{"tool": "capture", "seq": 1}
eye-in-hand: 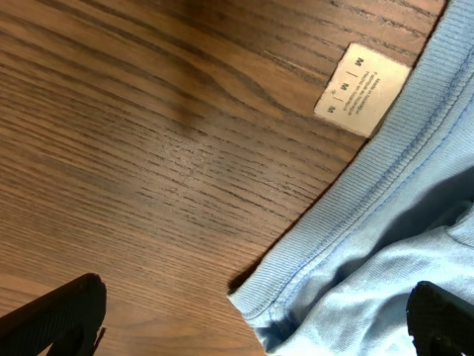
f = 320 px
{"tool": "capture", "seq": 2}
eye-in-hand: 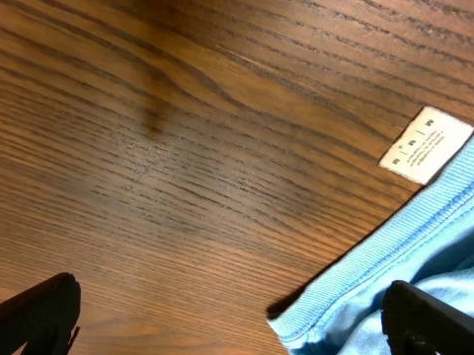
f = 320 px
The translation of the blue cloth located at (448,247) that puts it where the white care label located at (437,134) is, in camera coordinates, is 0.022 metres to the left, 0.047 metres up and 0.027 metres back.
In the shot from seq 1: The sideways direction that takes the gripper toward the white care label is right.
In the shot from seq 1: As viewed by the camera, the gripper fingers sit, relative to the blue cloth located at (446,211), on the left.
